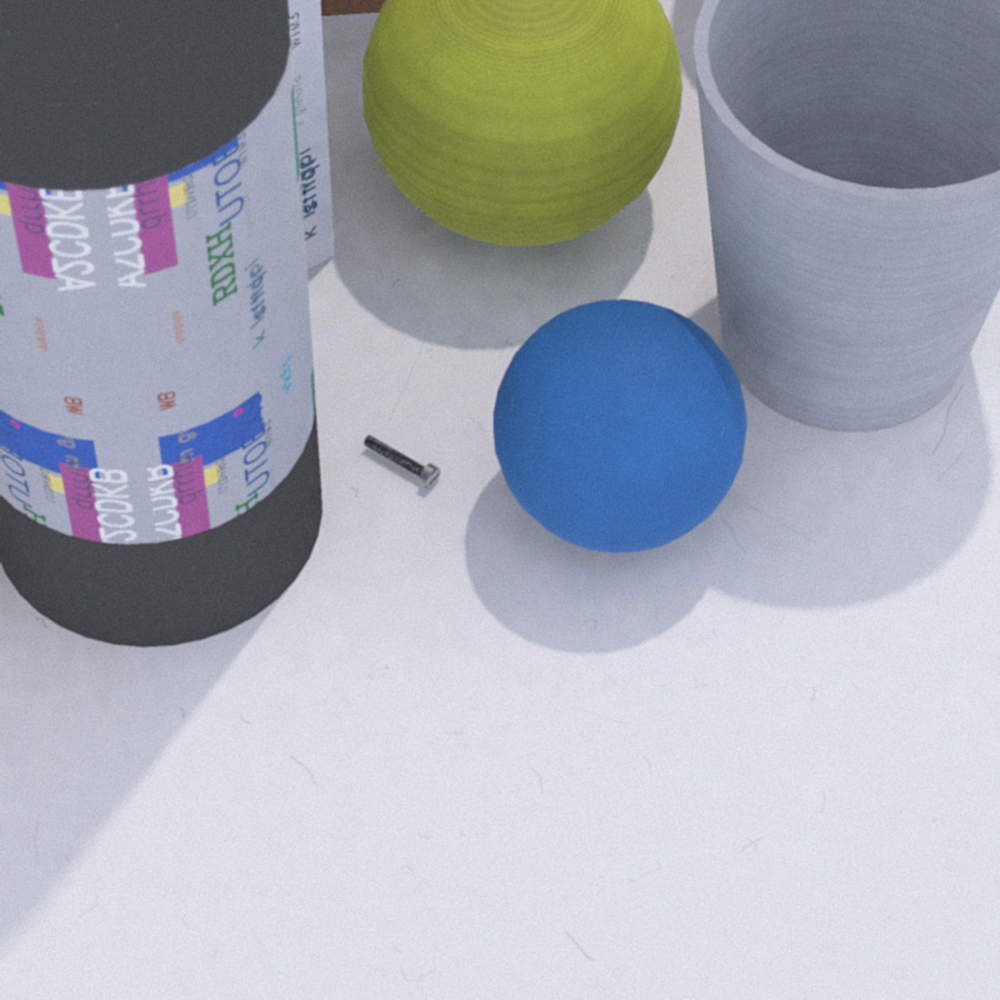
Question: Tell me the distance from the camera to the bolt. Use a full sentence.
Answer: The camera depth at the bolt is 66.7 cm.

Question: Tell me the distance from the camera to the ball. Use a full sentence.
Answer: The camera depth at the ball is 61.5 cm.

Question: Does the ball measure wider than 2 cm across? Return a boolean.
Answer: true

